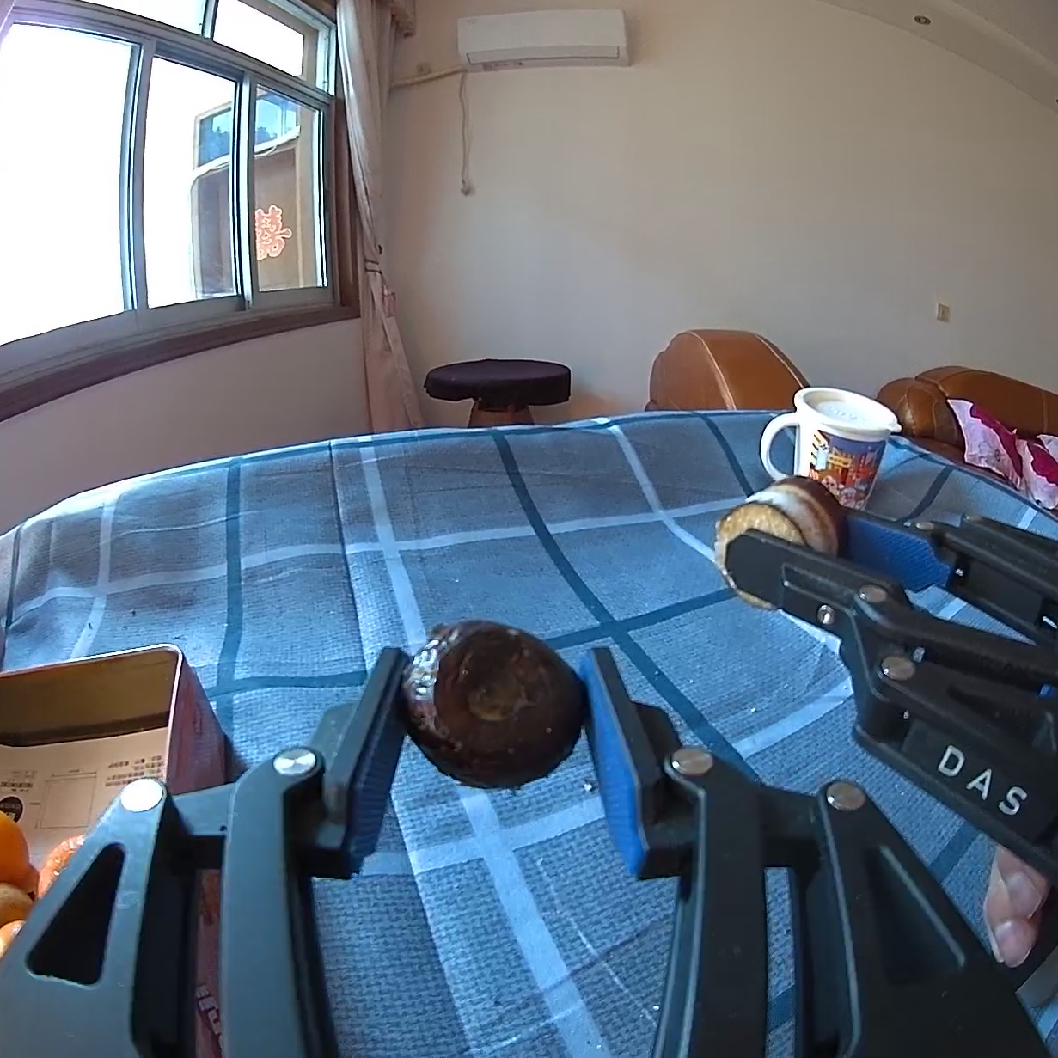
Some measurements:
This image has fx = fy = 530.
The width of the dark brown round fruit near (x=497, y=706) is 1.5 inches.
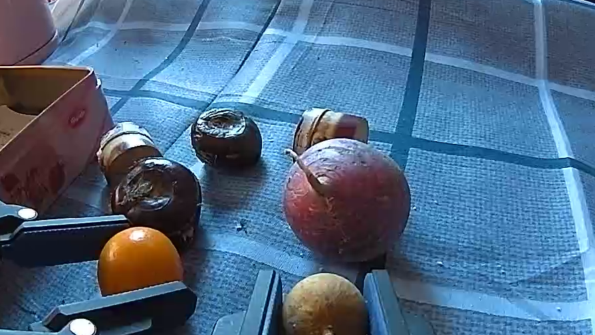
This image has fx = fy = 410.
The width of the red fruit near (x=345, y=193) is 1.9 inches.
